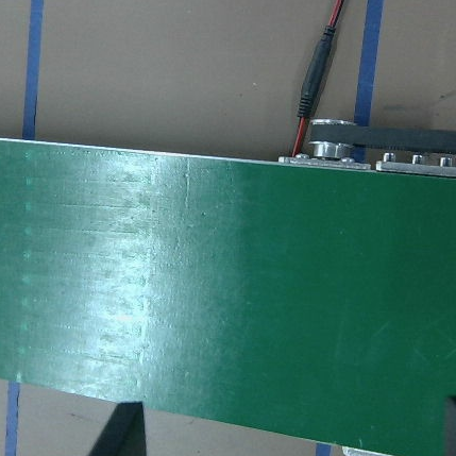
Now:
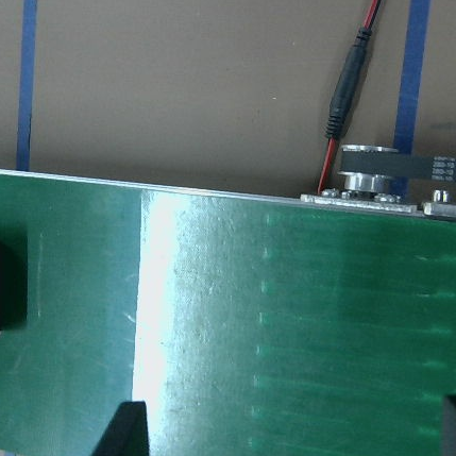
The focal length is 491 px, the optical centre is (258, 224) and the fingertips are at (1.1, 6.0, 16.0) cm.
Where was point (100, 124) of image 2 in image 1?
[101, 103]
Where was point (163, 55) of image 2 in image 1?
[157, 46]
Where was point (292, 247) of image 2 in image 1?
[271, 198]
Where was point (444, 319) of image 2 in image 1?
[389, 251]
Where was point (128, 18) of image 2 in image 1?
[126, 13]
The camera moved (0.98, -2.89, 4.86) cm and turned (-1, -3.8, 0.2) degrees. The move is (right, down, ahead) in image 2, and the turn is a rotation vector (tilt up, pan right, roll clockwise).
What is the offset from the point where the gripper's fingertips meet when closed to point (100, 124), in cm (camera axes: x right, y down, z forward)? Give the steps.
Match in image 1: (101, 103)
Lens distortion: small
Without the rotation = (101, 103) rotated by (1, 3.8, -0.2) degrees = (135, 97)
Disparity in x = 135 - 100 = 35 px
Pixels from centre = 135 - 258 = -123 px
Depth = (focal length * move right - pixels from centre * move ahead) / disparity = (491 * 0.98 - (-123) * 4.86) / 35 = (481.18 - (-597.78)) / 35 = 1078.96 / 35 = 30.8 cm
Right of the camera = (x - centre x) * depth / focal length = (100 - 258) * 30.8 / 491 = -9.9 cm
Down from the camera = (y - centre y) * depth / focal length = (124 - 224) * 30.8 / 491 = -6.3 cm
From the fingertips = (right, down, depth) - fingertips = (-9.9, -6.3, 30.8) - (1.1, 6.0, 16.0) = (-11.0, -12.3, 14.8) cm
Would closing now pinch that exact spot? no
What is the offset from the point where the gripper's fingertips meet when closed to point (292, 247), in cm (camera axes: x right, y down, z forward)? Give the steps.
Match in image 1: (271, 198)
Lens distortion: small
Without the rotation = (271, 198) rotated by (1, 3.8, -0.2) degrees = (304, 189)
Disparity in y = 189 - 247 = -58 px
Pixels from centre = 189 - 224 = -35 px
Depth = (focal length * move down - pixels from centre * move ahead) / disparity = (491 * (-2.89) - (-35) * 4.86) / (-58) = (-1418.99 - (-170.1)) / (-58) = -1248.89 / (-58) = 21.5 cm
Right of the camera = (x - centre x) * depth / focal length = (292 - 258) * 21.5 / 491 = 1.5 cm
Down from the camera = (y - centre y) * depth / focal length = (247 - 224) * 21.5 / 491 = 1.0 cm
From the fingertips = (right, down, depth) - fingertips = (1.5, 1.0, 21.5) - (1.1, 6.0, 16.0) = (0.4, -5.0, 5.5) cm
Would closing now pinch that exact spot? no
